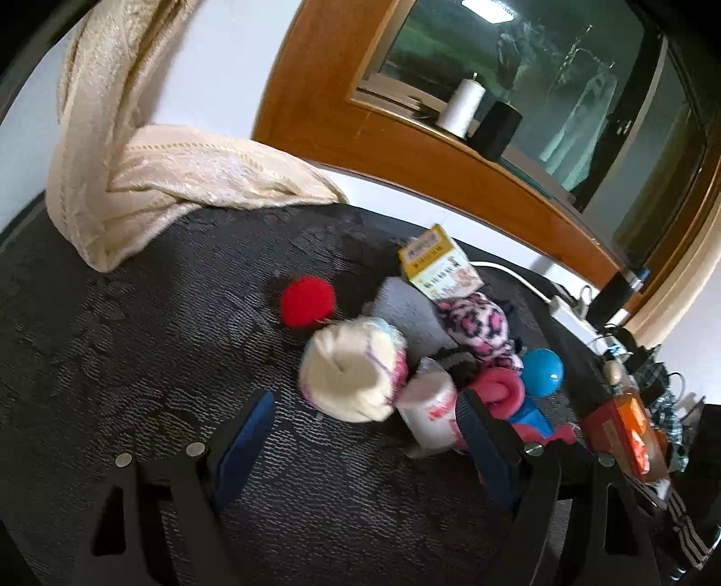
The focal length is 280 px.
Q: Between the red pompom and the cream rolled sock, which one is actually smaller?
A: red pompom
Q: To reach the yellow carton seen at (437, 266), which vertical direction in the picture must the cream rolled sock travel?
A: up
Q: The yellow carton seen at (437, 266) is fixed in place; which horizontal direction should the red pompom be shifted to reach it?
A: right
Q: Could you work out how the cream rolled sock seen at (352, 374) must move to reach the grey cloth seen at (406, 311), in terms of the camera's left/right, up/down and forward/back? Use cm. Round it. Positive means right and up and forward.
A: +4, +4, +5
